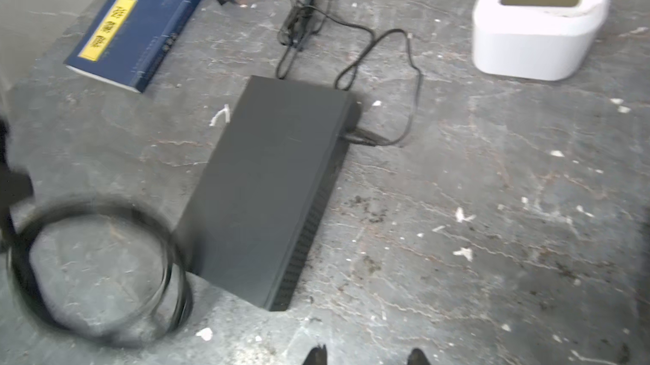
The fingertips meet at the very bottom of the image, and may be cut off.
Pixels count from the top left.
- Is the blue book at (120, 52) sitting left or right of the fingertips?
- left
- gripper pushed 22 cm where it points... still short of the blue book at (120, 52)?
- yes
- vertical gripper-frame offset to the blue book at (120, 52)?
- up: 7.9 cm
